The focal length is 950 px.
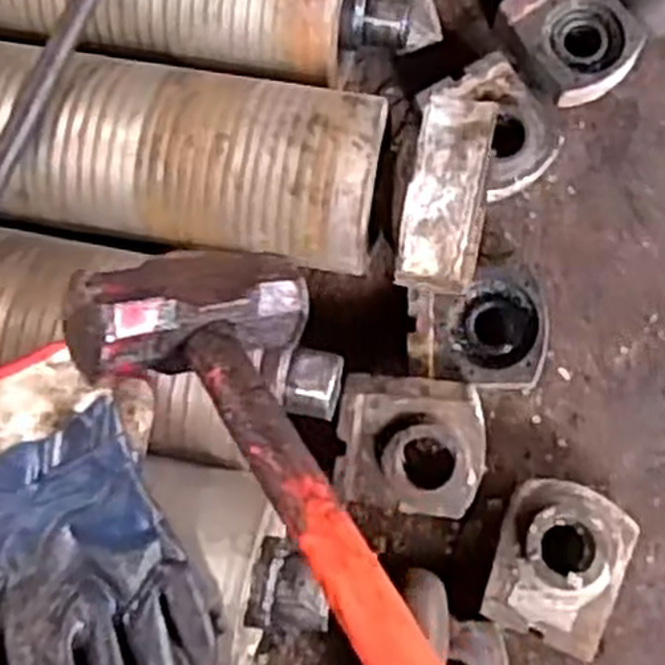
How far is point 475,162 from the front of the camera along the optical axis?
0.747 metres

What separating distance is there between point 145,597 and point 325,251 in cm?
28.6

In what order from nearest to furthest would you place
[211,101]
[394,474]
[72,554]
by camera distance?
1. [72,554]
2. [211,101]
3. [394,474]

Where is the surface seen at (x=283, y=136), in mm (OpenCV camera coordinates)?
(-39, -157, 754)

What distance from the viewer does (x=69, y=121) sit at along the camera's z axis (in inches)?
30.26

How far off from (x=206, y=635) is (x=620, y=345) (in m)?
0.762

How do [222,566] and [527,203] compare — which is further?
[527,203]

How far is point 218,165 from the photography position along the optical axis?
2.490ft

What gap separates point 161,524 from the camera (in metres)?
0.696

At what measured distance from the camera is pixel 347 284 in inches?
52.02

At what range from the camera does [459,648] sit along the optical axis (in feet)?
3.762

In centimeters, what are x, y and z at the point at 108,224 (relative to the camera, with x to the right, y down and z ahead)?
(-18.2, -9.0, 79.5)

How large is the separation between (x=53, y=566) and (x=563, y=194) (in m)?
0.873

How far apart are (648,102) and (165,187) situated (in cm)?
83.4

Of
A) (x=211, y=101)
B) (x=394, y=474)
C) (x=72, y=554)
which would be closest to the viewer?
(x=72, y=554)

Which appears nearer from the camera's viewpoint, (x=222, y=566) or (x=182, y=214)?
(x=222, y=566)

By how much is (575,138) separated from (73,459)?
902mm

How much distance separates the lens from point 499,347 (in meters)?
1.222

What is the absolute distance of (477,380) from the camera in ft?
3.985

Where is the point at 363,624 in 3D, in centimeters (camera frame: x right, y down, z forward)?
(1.6, 14.2, 49.2)

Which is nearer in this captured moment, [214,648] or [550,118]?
[214,648]

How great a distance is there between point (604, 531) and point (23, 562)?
0.738 meters

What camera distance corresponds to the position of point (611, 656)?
121.9cm
